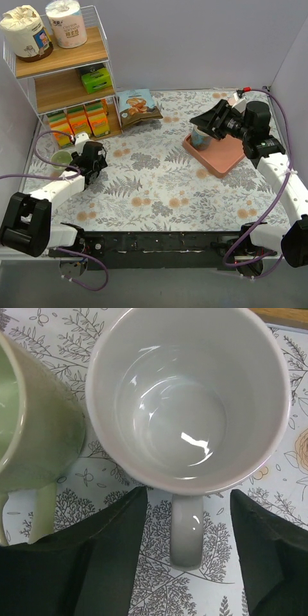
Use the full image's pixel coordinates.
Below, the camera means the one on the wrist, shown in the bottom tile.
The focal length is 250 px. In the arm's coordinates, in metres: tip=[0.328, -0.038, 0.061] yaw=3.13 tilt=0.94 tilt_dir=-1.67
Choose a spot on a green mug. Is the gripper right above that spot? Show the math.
Green mug: pixel (22, 424)
Spot straight below the gripper: (187, 494)
Error right in the image ≈ -0.071 m
Error up in the image ≈ 0.031 m
Image right, in the arm's axes = (cos(yaw), sin(yaw)) = (cos(3.13), sin(3.13)) = (-1.000, 0.012)
Image up, in the arm's axes = (-sin(yaw), cos(yaw)) = (-0.012, -1.000)
Move = error right · image right + error up · image up = -0.071 · (-1.000, 0.012) + 0.031 · (-0.012, -1.000) = (0.071, -0.032) m
Target = tip + move = (0.328, -0.038) + (0.071, -0.032) = (0.399, -0.070) m
Distance to move = √(0.071² + (-0.032)²) = 0.078 m
Lined up (within 0.02 m)? 0.078 ≥ 0.02, so no
